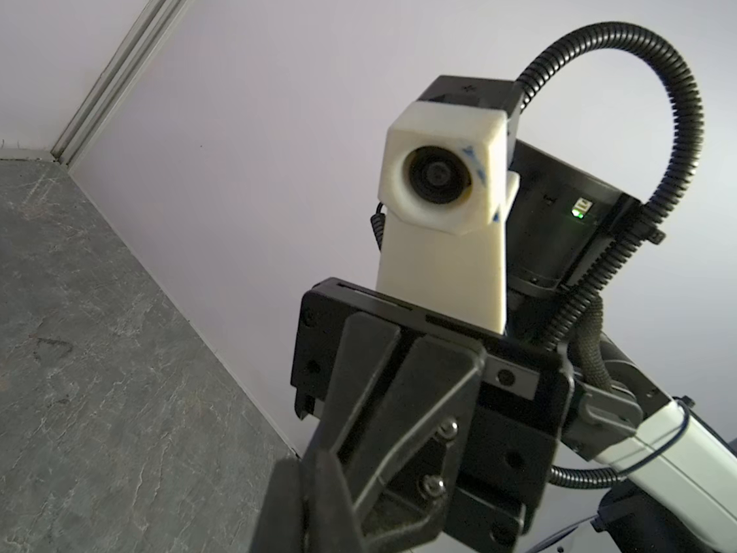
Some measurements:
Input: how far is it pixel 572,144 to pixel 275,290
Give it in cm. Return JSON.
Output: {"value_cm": 48.0}
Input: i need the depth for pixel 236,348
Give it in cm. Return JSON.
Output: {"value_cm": 74.1}
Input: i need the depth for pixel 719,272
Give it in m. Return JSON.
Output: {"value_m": 0.669}
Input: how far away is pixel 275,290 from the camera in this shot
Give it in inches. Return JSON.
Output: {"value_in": 28.5}
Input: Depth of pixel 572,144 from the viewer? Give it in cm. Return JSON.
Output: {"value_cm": 65.1}
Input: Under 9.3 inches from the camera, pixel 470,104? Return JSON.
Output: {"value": true}
